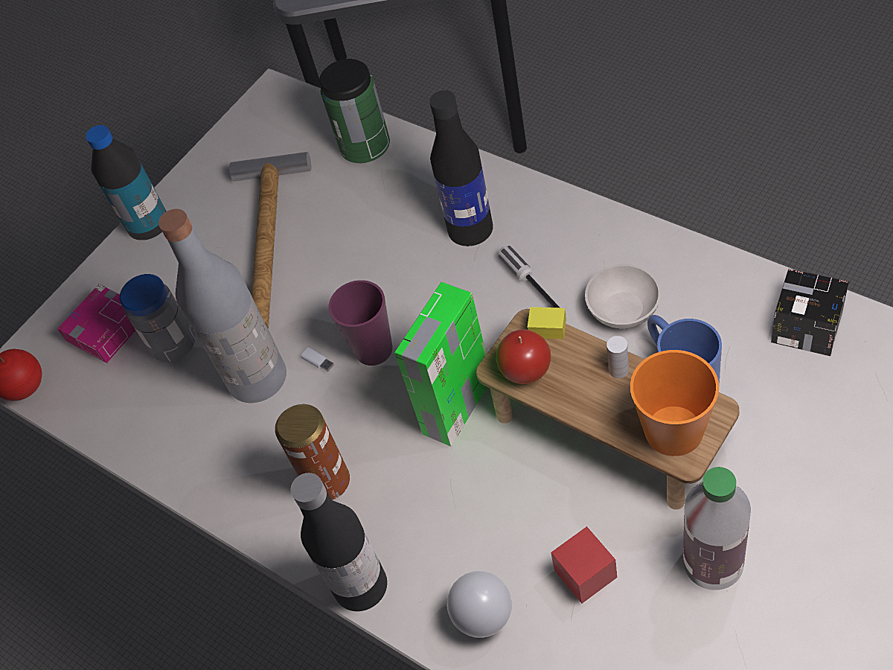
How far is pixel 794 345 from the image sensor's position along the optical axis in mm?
1345

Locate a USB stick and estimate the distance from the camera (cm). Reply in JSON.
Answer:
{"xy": [317, 359], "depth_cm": 143.5}

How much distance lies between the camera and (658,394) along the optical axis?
1.22 metres

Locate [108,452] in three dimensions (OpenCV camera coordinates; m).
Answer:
(-0.409, 0.143, 1.415)

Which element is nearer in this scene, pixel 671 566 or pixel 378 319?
pixel 671 566

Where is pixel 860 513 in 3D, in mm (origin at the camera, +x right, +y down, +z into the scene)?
(433, 187, 1224)

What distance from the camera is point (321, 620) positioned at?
1943 mm

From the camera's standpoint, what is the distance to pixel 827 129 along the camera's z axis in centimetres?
237.5

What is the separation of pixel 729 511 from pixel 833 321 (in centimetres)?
31.6

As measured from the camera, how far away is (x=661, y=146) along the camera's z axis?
2418 millimetres

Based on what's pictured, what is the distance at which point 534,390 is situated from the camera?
1.27m

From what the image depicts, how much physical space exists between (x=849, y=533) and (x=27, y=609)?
144.2 centimetres

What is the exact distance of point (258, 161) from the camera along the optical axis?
1.62 m

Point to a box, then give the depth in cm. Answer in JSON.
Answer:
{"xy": [98, 324], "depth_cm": 149.4}

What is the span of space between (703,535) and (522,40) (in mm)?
1782

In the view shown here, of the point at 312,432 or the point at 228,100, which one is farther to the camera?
the point at 228,100

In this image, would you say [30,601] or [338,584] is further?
[30,601]

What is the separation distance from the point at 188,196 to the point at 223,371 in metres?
0.37

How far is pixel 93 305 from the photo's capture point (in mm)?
1514
